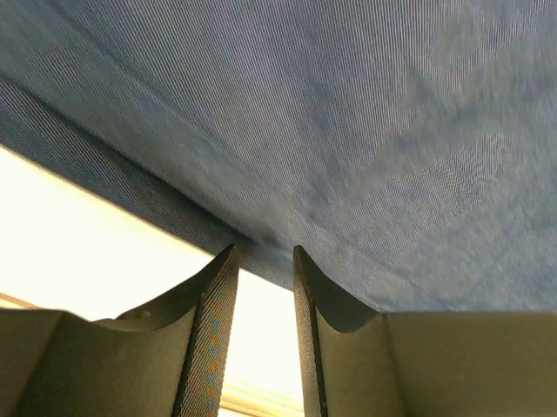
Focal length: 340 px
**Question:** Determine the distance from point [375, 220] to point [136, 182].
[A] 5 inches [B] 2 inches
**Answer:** A

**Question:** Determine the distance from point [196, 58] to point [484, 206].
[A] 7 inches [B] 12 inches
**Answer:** A

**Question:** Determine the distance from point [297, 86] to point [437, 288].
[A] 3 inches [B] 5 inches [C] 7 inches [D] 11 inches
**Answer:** C

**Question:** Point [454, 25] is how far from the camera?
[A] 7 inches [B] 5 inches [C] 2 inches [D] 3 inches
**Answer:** B

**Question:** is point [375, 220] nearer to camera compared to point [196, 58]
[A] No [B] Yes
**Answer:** A

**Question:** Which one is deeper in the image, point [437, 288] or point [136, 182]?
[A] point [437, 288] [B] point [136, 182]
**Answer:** A

